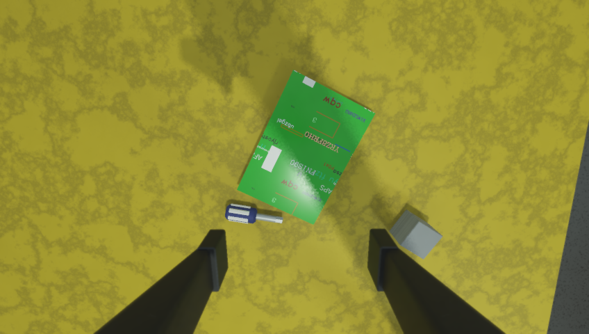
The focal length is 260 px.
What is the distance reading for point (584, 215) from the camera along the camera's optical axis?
106.8 cm

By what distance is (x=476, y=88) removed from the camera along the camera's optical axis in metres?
0.348

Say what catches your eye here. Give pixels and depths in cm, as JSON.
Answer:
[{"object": "screwdriver", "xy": [248, 214], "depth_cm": 36.0}, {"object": "block", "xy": [415, 234], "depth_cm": 35.1}, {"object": "book", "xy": [305, 148], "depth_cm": 34.8}]

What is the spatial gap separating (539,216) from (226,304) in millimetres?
495

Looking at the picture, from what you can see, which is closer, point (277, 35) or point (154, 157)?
point (277, 35)

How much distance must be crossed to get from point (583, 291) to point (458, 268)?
1308 millimetres

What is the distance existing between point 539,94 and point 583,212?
1135 millimetres

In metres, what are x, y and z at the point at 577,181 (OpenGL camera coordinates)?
(1.108, -0.056, -1.033)

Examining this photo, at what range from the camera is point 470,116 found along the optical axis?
1.171 feet

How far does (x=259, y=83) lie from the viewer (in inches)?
13.45

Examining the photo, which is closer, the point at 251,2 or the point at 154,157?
the point at 251,2

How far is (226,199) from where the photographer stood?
378 mm

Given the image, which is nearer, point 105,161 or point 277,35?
point 277,35

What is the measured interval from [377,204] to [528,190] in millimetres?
221

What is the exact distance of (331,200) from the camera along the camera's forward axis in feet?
1.250

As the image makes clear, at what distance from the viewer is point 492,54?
0.339 metres

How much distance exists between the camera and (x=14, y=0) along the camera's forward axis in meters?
0.315

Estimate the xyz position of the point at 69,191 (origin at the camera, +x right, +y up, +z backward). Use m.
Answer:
(-0.317, -0.034, -0.371)
